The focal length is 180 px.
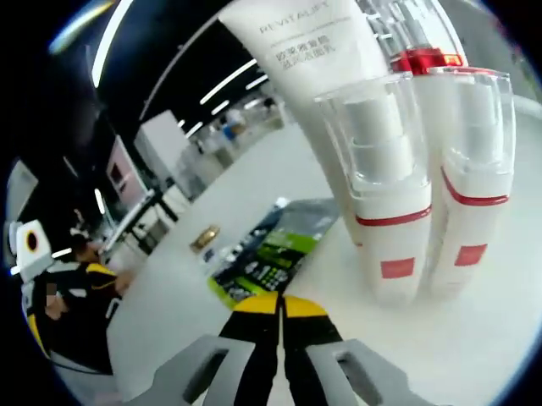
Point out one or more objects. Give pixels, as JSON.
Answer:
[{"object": "white tube", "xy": [309, 51]}, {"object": "white worktop", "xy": [474, 338]}]

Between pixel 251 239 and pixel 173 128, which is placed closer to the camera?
pixel 251 239

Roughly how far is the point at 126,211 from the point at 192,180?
11.777ft

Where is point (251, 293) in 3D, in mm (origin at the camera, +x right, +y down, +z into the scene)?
(-29, 78, 158)

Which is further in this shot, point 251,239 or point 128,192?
point 128,192

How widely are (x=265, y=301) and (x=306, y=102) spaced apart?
0.099 meters

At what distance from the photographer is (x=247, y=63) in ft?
11.092

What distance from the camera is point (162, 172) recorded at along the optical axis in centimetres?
361.4

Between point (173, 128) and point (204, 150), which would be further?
point (173, 128)

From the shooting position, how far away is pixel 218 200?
0.450m

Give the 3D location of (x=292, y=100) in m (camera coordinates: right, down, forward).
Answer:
(0.005, -0.047, 0.066)

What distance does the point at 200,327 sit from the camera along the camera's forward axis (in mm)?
148

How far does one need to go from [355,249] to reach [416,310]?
0.246 feet

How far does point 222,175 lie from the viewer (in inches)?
26.90

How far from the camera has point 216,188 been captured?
0.571m

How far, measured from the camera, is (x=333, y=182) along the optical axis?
0.300 ft

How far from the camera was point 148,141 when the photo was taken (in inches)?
122.48

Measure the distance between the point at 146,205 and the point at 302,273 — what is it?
24.25 inches
